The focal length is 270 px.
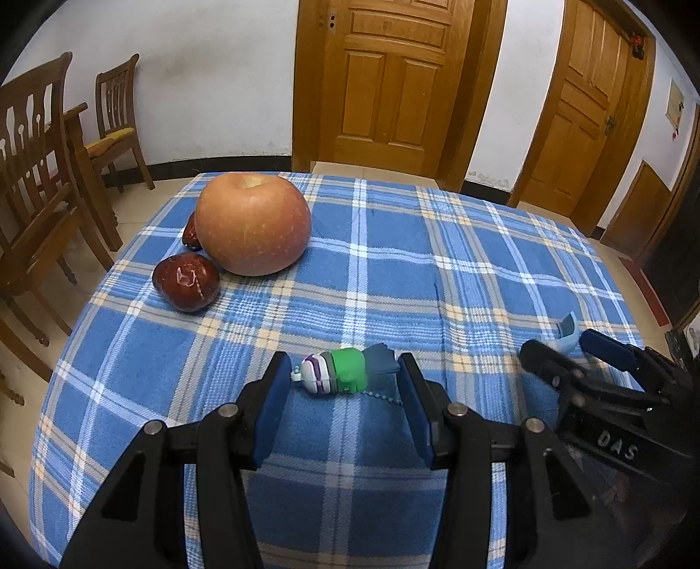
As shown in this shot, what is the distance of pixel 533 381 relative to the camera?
134 mm

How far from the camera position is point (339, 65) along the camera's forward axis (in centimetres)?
108.3

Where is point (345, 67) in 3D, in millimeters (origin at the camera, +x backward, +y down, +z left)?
(-1093, -1207, 8)

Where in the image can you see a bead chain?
[383, 397]

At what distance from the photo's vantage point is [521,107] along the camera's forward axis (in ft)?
3.098

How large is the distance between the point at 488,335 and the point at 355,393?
0.307 feet

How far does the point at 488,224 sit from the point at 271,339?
229mm

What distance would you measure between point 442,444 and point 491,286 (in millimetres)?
151

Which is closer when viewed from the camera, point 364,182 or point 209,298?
point 209,298

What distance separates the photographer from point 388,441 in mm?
111

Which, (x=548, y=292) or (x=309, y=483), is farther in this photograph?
(x=548, y=292)

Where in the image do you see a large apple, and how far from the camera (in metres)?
(253,223), 0.136 metres

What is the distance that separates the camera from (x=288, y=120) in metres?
1.154

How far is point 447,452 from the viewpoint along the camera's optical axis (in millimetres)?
63

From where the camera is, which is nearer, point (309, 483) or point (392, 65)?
point (309, 483)

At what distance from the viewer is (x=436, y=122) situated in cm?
128.7

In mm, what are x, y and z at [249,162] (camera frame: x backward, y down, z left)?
(-1333, -724, 551)

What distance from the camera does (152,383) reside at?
115 millimetres

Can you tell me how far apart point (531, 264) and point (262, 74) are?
1.389 m

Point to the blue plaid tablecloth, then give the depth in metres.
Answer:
[372,272], 0.183 metres
